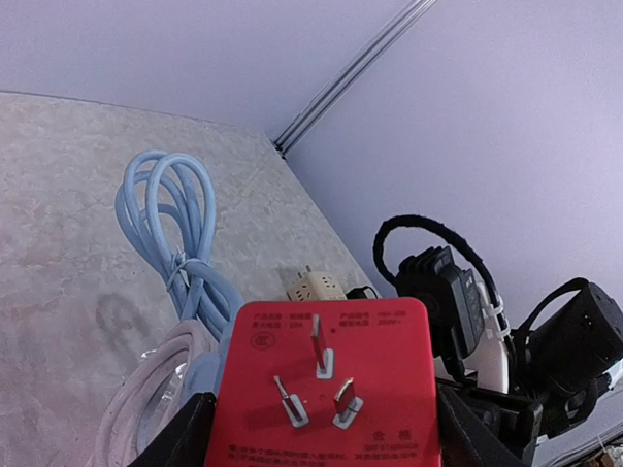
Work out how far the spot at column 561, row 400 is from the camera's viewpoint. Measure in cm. Roughly 19.6 cm from the viewpoint.
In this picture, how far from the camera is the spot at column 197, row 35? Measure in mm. I'd estimate 498 mm.
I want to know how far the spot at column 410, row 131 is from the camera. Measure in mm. Depth: 747 mm.
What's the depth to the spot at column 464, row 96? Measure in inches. Maybe 26.6 in.
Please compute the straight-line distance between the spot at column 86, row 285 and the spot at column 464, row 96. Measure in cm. I get 73.3 cm.
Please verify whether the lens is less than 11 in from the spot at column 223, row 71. no
